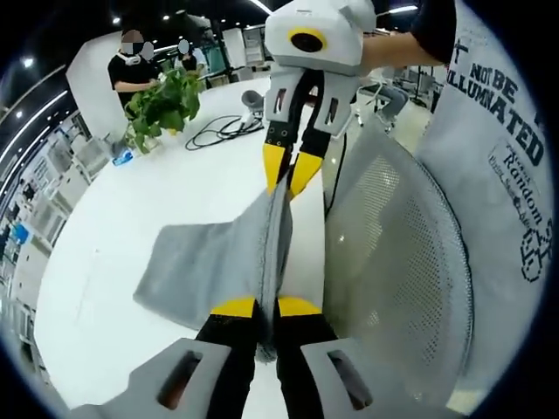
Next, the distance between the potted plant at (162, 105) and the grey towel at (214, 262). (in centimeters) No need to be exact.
58 cm.
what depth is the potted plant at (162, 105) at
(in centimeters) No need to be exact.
49 cm.
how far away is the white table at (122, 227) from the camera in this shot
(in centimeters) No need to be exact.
39 cm.
